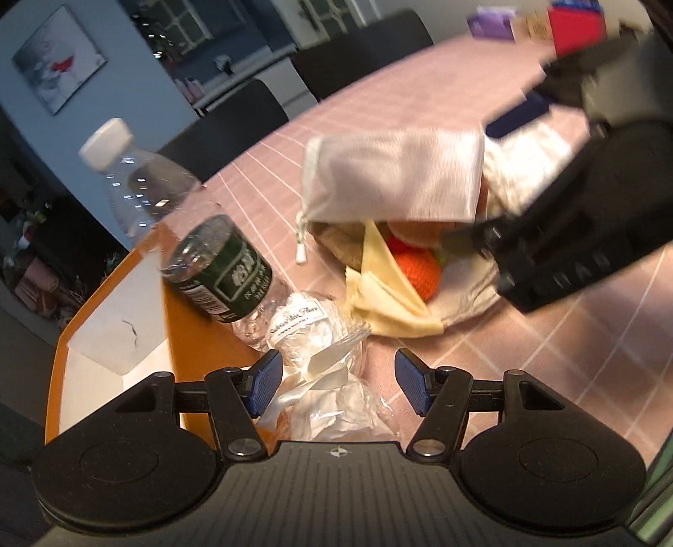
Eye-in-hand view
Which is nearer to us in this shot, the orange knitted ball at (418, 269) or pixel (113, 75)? The orange knitted ball at (418, 269)
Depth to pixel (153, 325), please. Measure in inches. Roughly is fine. 13 in
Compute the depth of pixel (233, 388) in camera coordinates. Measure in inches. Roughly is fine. 3 in
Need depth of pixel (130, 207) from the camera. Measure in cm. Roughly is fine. 16 cm
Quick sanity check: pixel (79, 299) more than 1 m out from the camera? Yep
